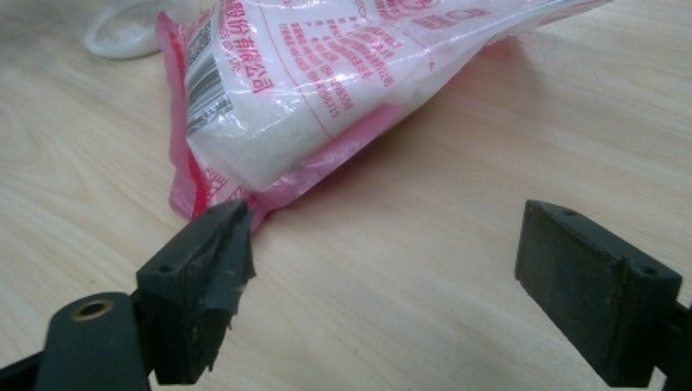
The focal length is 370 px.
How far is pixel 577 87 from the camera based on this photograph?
17.8cm

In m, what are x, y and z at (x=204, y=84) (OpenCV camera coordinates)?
(-0.051, -0.040, 0.134)

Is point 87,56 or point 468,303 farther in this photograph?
point 87,56

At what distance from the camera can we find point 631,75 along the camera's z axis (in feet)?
0.585

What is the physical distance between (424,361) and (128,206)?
14.1 centimetres

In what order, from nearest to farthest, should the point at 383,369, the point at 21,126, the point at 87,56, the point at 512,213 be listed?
1. the point at 383,369
2. the point at 512,213
3. the point at 21,126
4. the point at 87,56

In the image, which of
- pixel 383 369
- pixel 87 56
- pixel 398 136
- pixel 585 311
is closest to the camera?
pixel 585 311

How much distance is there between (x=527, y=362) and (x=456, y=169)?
0.256 feet

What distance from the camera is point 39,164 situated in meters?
0.186

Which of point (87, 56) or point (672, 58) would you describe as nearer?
point (672, 58)

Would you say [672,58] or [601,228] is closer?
[601,228]

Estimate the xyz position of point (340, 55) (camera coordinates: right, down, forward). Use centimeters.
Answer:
(-0.2, -5.0, 13.1)

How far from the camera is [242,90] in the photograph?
0.127 m

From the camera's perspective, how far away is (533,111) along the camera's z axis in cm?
17.2

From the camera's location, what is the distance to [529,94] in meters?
0.178

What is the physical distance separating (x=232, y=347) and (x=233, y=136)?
2.87 inches

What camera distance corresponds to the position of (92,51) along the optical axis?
0.228 meters

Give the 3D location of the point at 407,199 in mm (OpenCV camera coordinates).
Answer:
(25, 2, 153)

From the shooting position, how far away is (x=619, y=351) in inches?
2.56

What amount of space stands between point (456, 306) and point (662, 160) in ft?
0.360

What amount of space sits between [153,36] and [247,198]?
15.0 cm

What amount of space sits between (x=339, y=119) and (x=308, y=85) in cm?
1.5

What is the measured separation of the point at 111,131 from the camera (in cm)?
19.4
